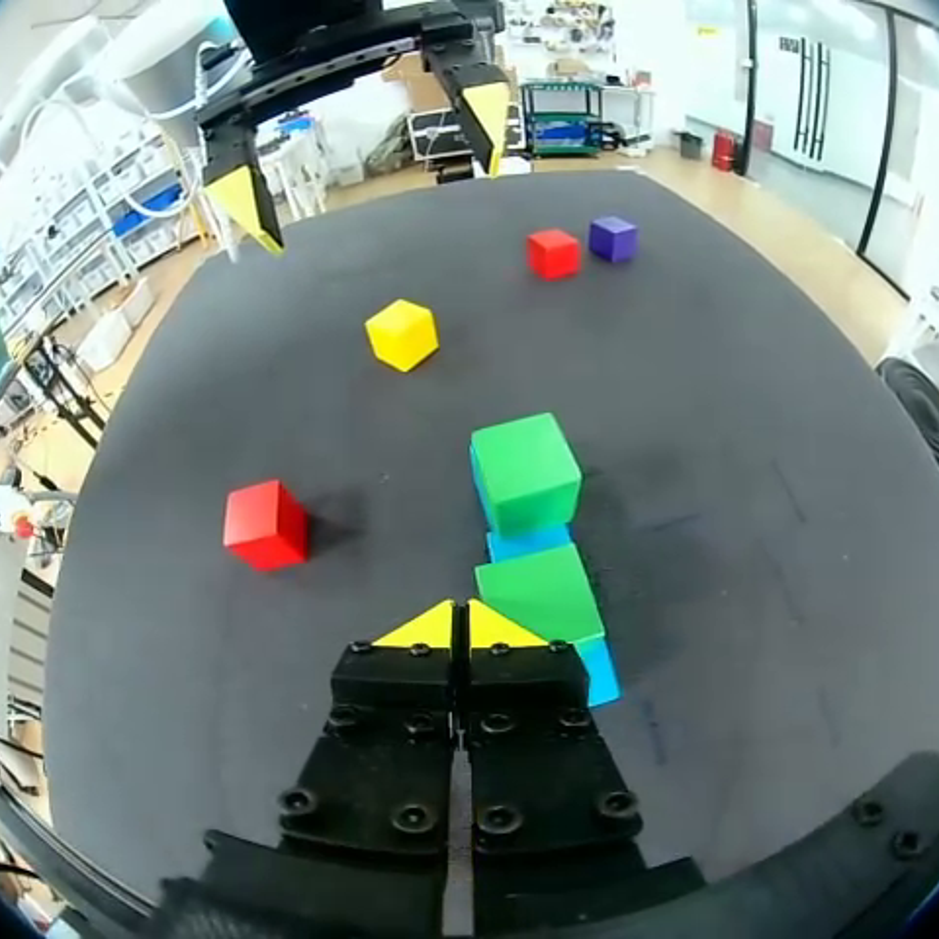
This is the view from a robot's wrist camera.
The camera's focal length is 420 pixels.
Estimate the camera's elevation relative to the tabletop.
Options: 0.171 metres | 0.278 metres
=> 0.171 metres
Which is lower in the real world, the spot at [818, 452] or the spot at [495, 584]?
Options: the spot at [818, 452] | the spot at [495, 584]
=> the spot at [818, 452]
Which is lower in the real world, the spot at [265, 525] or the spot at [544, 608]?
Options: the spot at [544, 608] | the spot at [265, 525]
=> the spot at [265, 525]
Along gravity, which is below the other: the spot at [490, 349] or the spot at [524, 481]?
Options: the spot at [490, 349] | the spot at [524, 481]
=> the spot at [490, 349]
